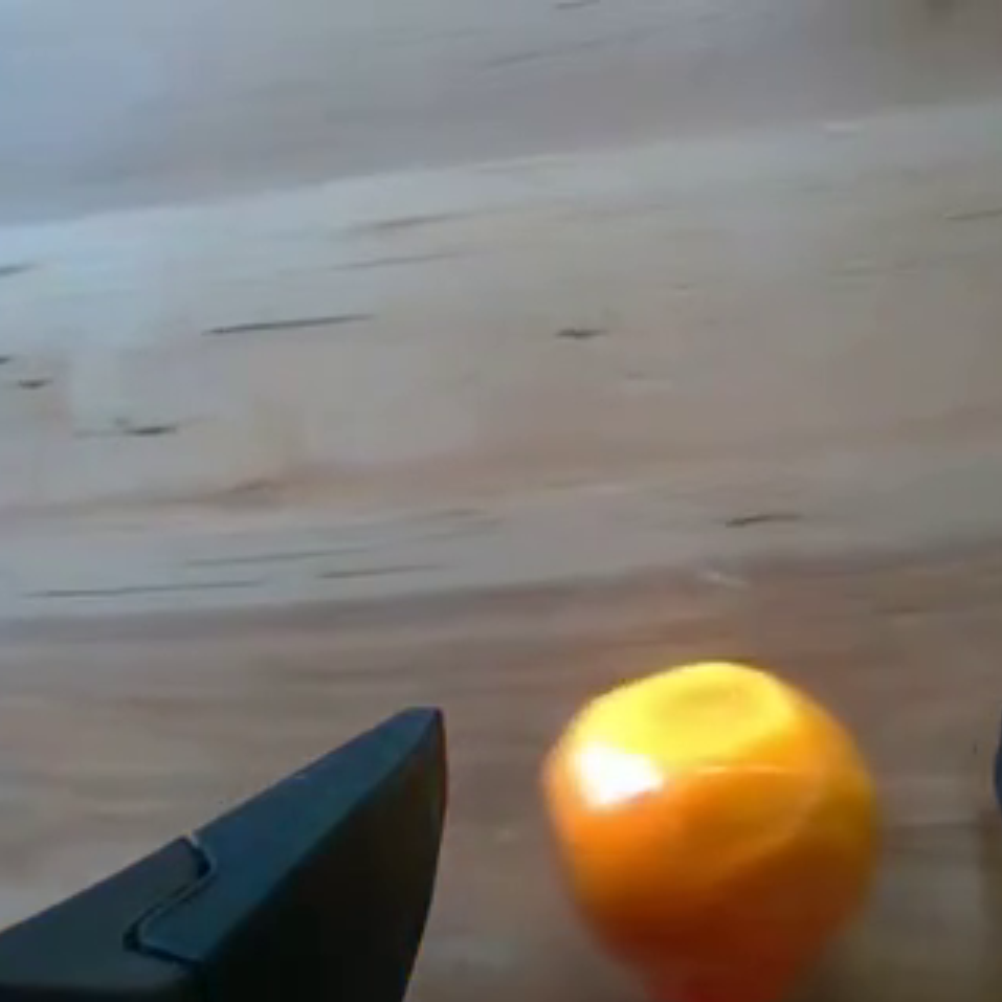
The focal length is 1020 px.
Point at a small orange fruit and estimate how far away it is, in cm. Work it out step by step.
Location: (714, 846)
Endpoints: (596, 699), (827, 947)
Size in pixels = √((827 - 596)² + (947 - 699)²) = 339 px
Actual size ≈ 3.2 cm
Distance = focal length × actual size / size in pixels = 1020 × 3.2 / 339 = 9.6 cm
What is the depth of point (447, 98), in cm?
14.4
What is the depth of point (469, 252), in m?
0.138
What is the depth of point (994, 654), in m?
0.118
